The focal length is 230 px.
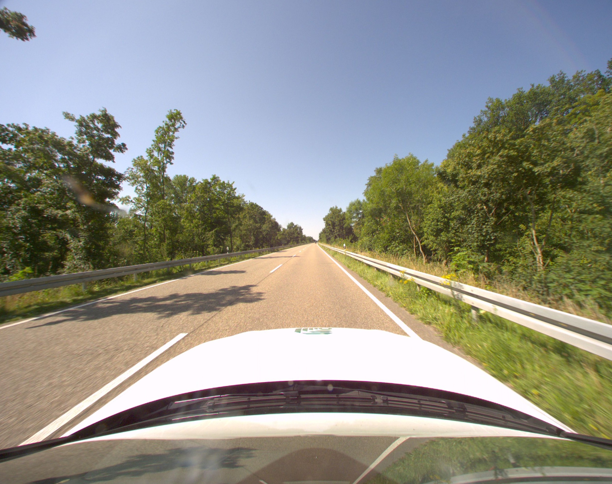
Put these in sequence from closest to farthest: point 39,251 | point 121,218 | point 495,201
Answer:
point 495,201
point 39,251
point 121,218

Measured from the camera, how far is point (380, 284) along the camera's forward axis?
23.8ft

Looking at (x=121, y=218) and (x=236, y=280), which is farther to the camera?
(x=121, y=218)

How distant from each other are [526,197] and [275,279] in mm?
10928

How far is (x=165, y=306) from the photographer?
18.8ft

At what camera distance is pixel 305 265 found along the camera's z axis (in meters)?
15.0

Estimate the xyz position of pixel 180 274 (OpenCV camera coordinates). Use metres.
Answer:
(-6.49, 1.67, 11.49)

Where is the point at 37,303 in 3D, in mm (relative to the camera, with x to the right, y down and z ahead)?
(-7261, 1654, 6086)

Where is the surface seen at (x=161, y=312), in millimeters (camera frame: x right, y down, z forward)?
(-3444, 1625, 5285)

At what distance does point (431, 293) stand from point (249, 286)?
223 inches

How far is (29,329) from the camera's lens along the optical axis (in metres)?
4.37

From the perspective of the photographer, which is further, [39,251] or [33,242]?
[39,251]

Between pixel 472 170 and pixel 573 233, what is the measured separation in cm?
348

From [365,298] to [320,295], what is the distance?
4.12 ft

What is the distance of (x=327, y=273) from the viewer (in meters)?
11.0

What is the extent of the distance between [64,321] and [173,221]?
21.2 m

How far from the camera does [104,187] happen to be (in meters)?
10.7

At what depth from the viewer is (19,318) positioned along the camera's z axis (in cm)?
493

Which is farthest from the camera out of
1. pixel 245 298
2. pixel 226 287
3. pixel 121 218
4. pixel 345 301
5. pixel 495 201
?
pixel 121 218

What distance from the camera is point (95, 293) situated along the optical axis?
284 inches

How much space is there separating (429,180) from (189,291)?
14351 millimetres

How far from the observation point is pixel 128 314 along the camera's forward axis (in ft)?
16.7

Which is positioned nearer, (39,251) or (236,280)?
(236,280)
